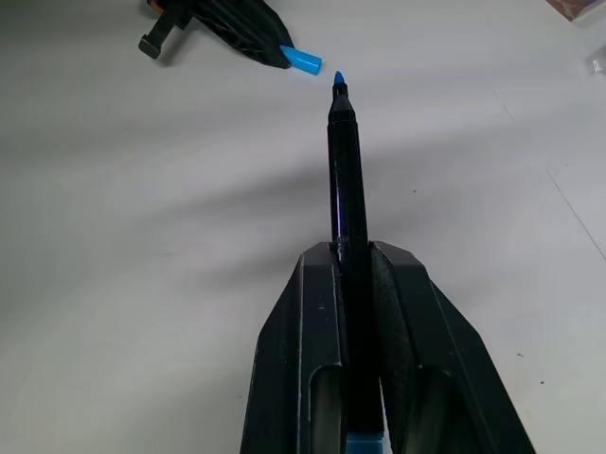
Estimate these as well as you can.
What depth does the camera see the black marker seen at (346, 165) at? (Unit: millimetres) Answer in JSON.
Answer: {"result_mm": 105}
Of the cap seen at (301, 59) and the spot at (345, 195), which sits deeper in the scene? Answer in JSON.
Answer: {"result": "cap seen at (301, 59)"}
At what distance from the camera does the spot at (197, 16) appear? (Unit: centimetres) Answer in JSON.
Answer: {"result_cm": 26.3}
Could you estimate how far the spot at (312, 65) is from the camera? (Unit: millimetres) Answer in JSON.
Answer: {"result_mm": 278}
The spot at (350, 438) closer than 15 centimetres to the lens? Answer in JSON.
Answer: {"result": true}
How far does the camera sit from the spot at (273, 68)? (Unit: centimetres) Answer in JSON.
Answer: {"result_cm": 28.1}
